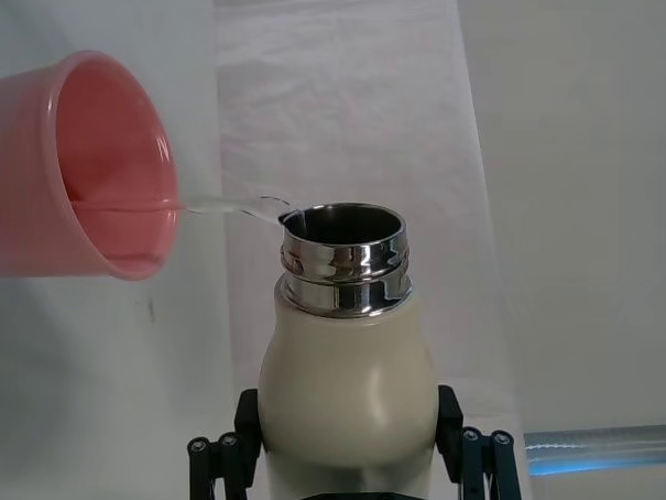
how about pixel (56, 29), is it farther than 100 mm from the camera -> yes
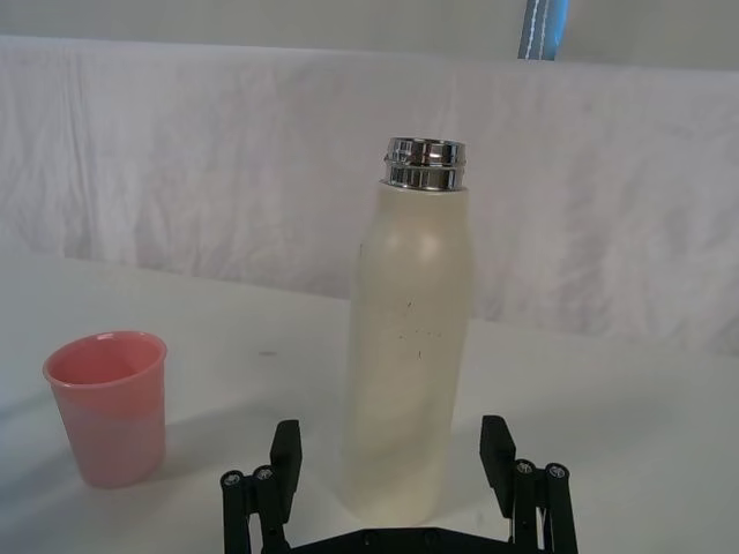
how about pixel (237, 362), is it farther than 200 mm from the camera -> yes
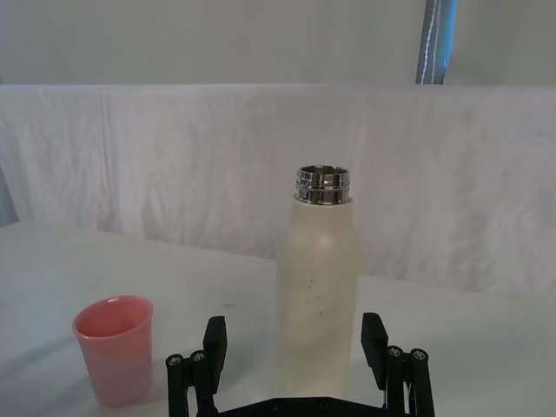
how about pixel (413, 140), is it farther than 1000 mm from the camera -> no
